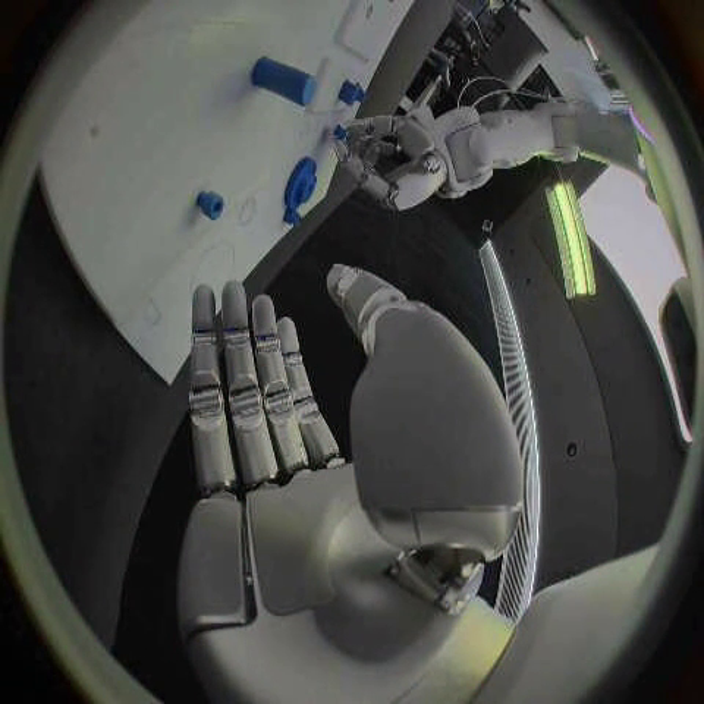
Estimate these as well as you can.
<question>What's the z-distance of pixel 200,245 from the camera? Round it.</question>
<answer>0.12 m</answer>
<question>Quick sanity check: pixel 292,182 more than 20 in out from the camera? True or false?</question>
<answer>false</answer>
